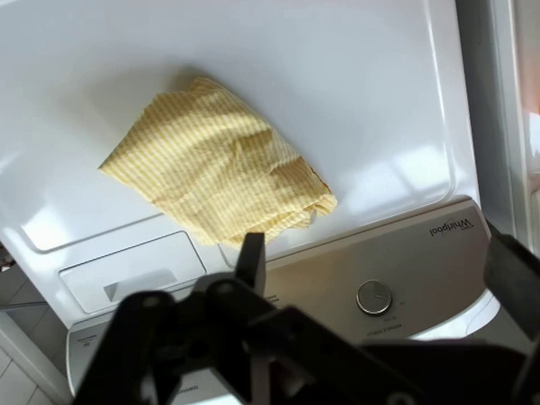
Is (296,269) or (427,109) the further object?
(296,269)

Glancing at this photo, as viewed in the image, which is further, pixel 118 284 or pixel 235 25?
pixel 118 284

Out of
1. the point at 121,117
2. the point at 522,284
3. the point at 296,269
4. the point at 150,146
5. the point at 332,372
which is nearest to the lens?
the point at 332,372

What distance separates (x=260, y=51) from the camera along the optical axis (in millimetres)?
540

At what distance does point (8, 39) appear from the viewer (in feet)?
1.744

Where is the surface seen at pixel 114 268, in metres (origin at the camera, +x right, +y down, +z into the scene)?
(-0.251, 0.107, 0.687)

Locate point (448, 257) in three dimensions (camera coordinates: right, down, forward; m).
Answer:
(0.262, 0.081, 0.590)

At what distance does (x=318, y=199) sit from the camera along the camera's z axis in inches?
21.07

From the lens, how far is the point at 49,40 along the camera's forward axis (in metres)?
0.532

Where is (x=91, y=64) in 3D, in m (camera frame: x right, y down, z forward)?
(-0.227, -0.177, 0.545)

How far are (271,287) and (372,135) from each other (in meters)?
0.280

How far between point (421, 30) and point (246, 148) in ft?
0.907

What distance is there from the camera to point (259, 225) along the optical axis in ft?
1.858

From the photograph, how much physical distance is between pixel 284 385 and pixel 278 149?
45.7cm

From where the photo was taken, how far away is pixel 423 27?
52.8cm

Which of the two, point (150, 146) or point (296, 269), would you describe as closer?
point (150, 146)

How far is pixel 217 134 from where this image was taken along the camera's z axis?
0.534 m

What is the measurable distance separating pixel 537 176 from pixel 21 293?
38.66 inches

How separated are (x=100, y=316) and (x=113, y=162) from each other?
0.348 m

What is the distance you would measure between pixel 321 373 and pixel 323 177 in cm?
55.3

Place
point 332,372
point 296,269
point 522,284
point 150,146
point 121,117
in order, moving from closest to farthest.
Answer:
point 332,372, point 522,284, point 150,146, point 121,117, point 296,269

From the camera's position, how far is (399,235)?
631 millimetres

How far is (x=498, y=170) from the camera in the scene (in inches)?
26.27
